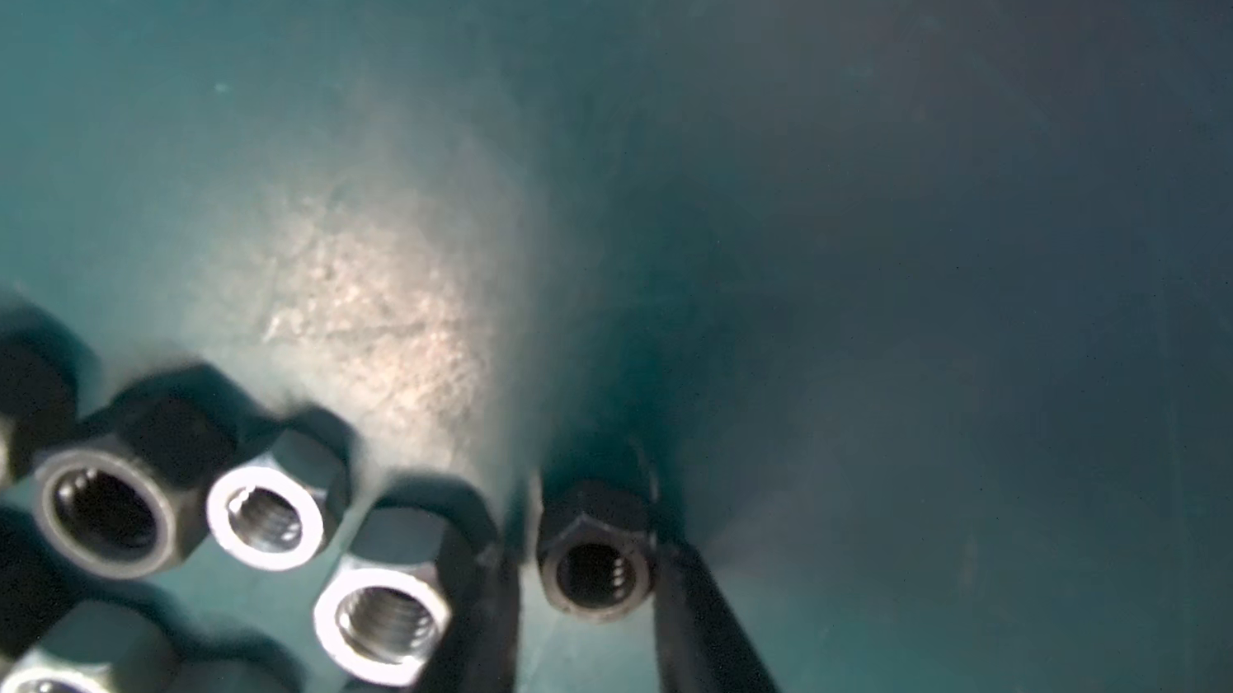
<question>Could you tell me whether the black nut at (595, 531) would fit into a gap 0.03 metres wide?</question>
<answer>yes</answer>
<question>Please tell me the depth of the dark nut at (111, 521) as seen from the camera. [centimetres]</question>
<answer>About 9.0 centimetres from the camera.</answer>
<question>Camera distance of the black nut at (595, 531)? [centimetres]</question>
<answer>I'd say 8.7 centimetres.</answer>
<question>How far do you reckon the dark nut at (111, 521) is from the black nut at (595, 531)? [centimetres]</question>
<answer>Approximately 7.9 centimetres.</answer>
